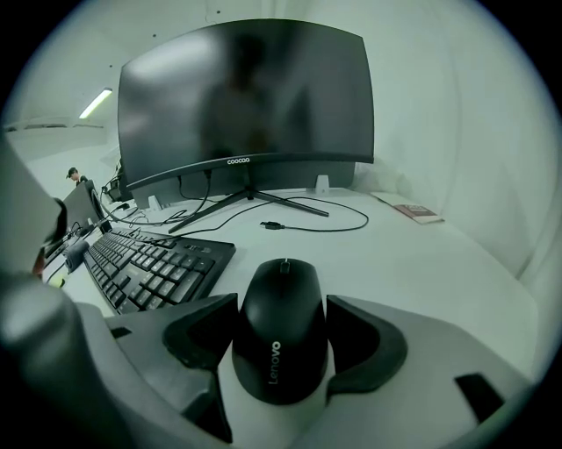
**The loose plug near (271, 224) vs the black mouse near (278, 328): how much deeper into the scene is the first?**
14.8 cm.

**What's the depth of point (176, 259) in this frame?**
12.9 cm.

**Is point (194, 181) farther from the camera than point (225, 212), or is it the other way around?**
Point (194, 181).

**If I'm looking through this camera, how far away is point (195, 318)?**
5.7 cm.

**Point (342, 260) is how far from the camera?**
15.6 cm.

